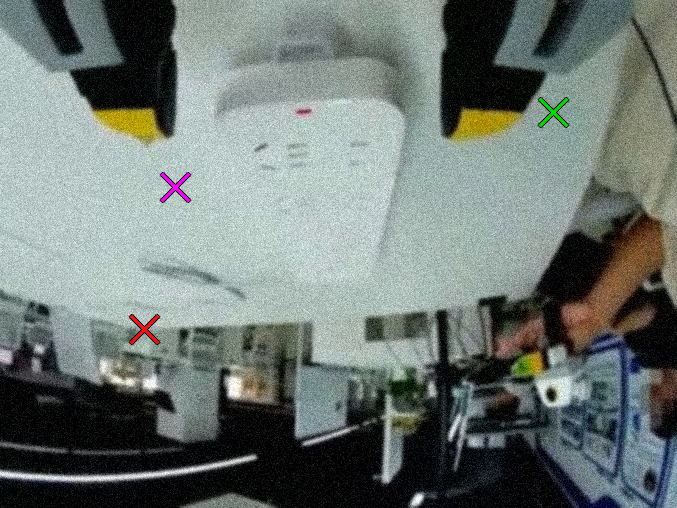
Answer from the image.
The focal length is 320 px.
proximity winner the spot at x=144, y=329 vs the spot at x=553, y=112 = spot at x=553, y=112
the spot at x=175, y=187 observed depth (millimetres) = 203
